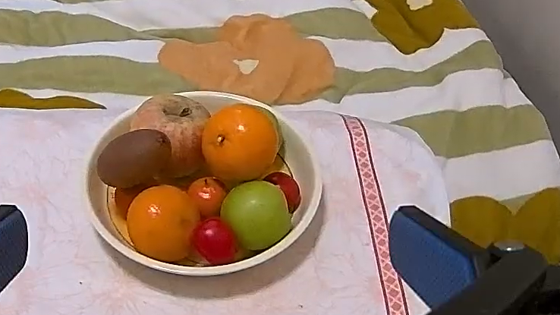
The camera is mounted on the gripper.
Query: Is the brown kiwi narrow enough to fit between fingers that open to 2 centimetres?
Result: no
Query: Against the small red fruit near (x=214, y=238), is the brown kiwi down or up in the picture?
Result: up
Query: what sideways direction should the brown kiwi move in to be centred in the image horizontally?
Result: right
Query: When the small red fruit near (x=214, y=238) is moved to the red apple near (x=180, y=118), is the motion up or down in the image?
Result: up
